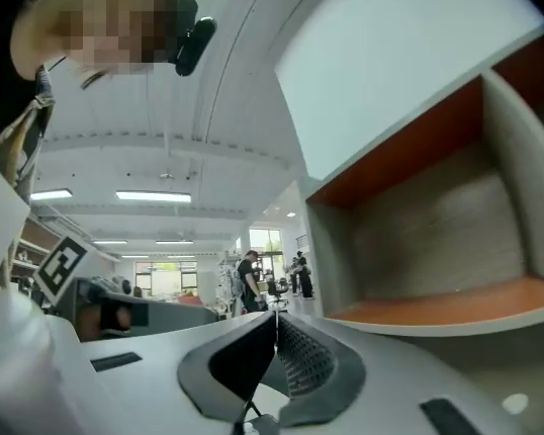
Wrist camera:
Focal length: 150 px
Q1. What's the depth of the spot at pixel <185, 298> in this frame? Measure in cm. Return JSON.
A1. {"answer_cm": 326.0}

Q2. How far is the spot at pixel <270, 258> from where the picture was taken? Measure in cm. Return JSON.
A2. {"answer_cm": 422.3}

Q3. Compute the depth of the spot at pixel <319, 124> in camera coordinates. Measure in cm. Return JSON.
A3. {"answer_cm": 44.0}

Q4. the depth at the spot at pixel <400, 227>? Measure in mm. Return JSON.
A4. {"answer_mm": 221}

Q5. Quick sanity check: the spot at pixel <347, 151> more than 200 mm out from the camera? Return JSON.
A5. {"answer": true}

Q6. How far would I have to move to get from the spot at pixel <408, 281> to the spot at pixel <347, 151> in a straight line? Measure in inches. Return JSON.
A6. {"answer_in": 12.3}

